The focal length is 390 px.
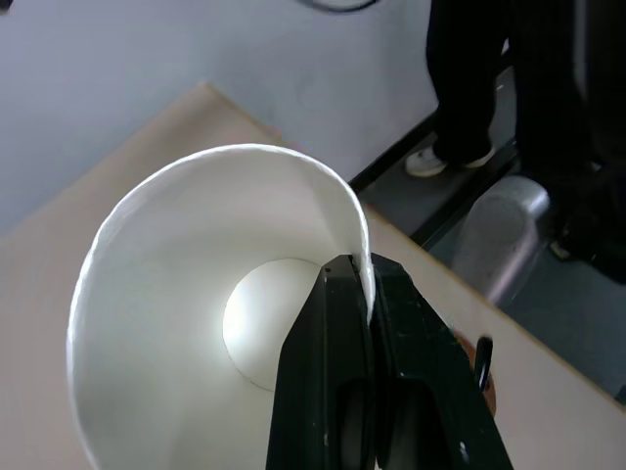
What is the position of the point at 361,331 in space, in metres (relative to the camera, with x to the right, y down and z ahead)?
(0.008, 0.016, 0.065)

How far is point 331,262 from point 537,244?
1.337 ft

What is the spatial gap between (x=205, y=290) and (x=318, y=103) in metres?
0.84

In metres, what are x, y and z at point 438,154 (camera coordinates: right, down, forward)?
(0.372, -0.247, 1.139)

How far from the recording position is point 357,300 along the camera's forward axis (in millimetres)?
71

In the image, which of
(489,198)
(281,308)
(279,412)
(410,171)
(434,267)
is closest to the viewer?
(279,412)

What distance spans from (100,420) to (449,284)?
0.946 feet

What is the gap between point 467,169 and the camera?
1.15 m

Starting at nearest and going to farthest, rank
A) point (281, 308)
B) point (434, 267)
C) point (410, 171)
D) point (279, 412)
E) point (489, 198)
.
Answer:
point (279, 412) < point (281, 308) < point (434, 267) < point (489, 198) < point (410, 171)

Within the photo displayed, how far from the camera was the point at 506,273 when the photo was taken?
428mm

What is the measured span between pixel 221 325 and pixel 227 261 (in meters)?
0.03

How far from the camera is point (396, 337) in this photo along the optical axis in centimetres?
6.3

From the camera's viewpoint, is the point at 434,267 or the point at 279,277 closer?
the point at 279,277

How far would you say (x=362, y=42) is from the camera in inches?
34.12

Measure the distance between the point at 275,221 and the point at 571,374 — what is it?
25.3 cm

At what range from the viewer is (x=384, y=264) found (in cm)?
7.9

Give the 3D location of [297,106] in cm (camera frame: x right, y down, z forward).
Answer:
(-3.4, -30.0, 87.9)

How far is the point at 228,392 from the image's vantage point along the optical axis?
0.13 metres

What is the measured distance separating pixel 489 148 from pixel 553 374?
3.133 feet

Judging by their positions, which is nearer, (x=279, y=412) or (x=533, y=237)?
(x=279, y=412)

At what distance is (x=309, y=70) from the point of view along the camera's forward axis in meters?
0.84

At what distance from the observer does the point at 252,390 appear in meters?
0.14
